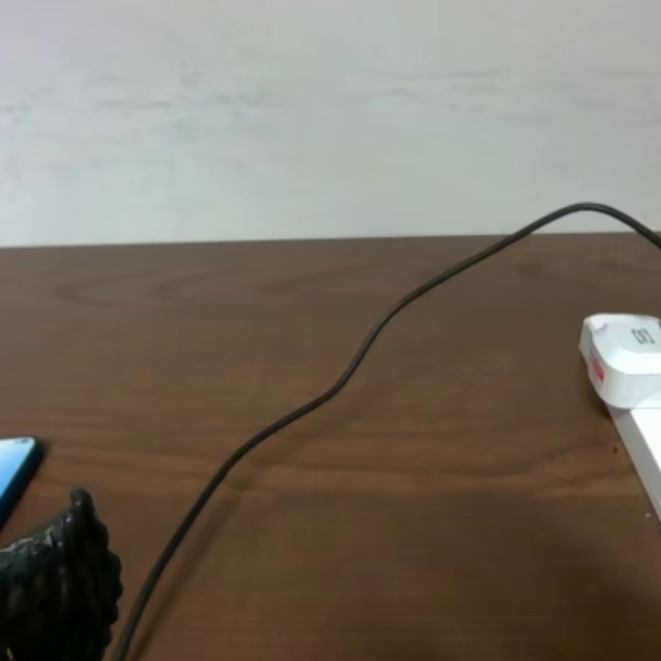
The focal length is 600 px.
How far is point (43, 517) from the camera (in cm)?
31.9
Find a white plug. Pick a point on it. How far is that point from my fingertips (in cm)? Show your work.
Where the fingertips would meet: pixel (389, 551), depth: about 9.5 cm
White plug: pixel (652, 369), depth: about 32.1 cm
Ahead = object depth - fingertip depth = 32.1 - 9.5 = 22.6 cm
Right of the fingertips: about 14.1 cm
Down from the fingertips: about -1.4 cm
Distance = sqrt(ahead^2 + right^2 + down^2) = sqrt(22.6^2 + 14.1^2 + (-1.4)^2) = 26.7 cm
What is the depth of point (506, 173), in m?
0.590
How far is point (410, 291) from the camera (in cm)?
52.5
